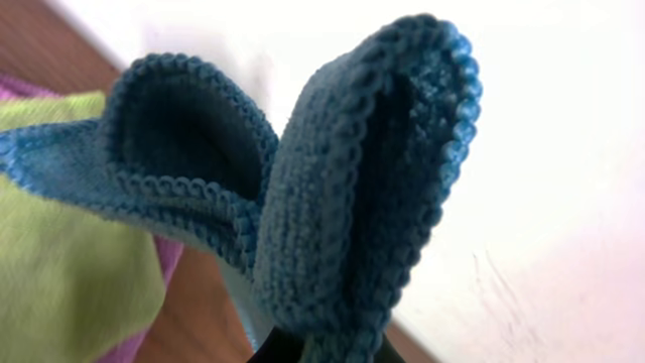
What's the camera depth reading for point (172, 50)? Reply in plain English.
27.9 cm, roughly.
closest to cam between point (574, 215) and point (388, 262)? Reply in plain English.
It looks like point (388, 262) is nearer.
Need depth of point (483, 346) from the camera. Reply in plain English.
51.0 cm or so.
